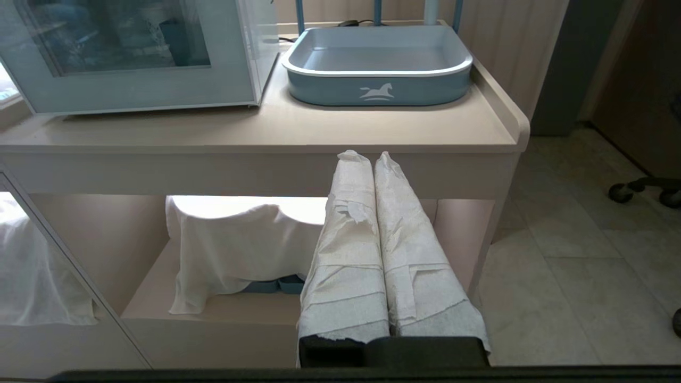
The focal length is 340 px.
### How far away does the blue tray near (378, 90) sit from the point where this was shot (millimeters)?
577

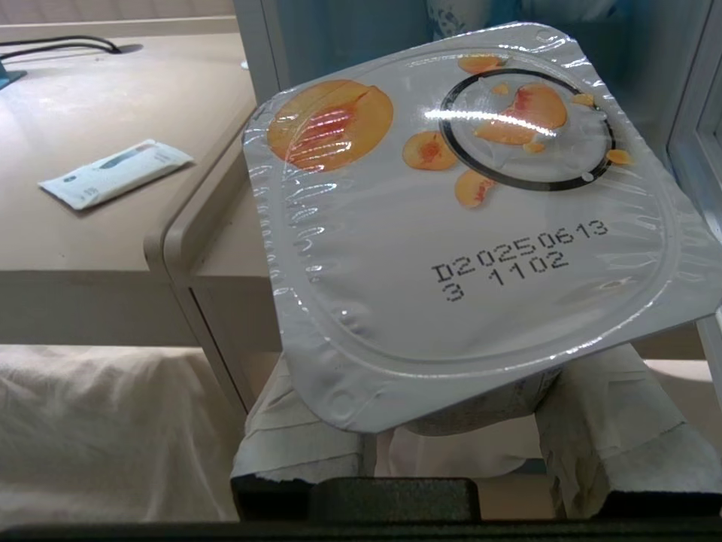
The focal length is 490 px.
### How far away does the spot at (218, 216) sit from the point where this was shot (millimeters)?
435

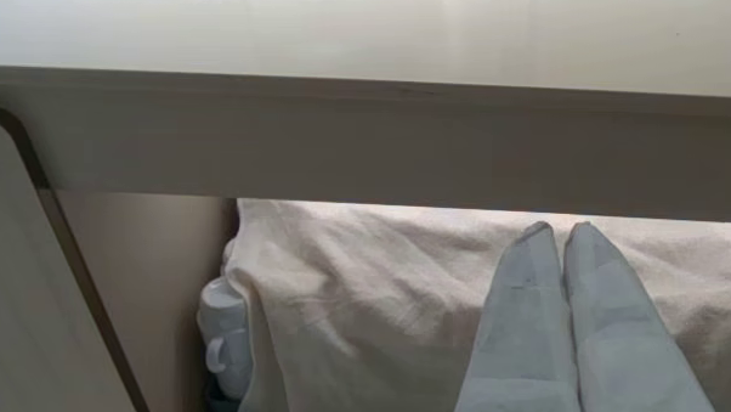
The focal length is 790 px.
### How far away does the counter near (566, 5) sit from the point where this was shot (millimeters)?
614

